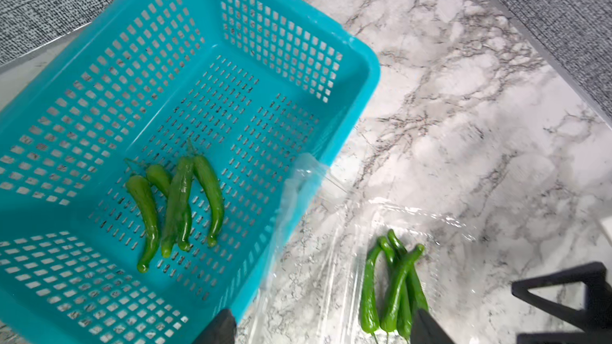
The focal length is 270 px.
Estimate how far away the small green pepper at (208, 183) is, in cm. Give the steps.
Real size ≈ 8.9 cm
Edge pixels: (203, 155), (217, 234)
Size in pixels = √((217 − 203)² + (234 − 155)²) = 80 px
Distance = focal length × real size ÷ size in pixels = 270 × 8.9 ÷ 80 = 30.0 cm
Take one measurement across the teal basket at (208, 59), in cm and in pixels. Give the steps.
Real size ≈ 26.3 cm
Edge pixels: (55, 59), (263, 269)
Size in pixels = √((263 − 55)² + (269 − 59)²) = 296 px
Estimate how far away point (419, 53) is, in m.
0.405
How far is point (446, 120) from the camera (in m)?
0.382
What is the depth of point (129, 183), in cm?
29.1
